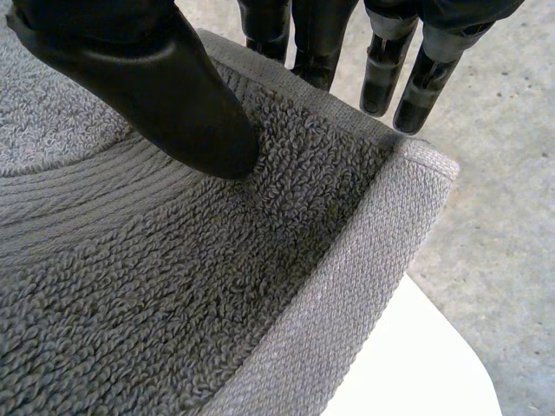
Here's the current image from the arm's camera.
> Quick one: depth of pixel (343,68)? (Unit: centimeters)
54.1
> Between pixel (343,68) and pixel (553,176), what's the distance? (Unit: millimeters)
329
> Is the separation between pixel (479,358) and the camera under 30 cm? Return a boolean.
false
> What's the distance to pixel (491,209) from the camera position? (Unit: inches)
19.0
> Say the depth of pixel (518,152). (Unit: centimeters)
46.1
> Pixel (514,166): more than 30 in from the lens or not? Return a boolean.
false
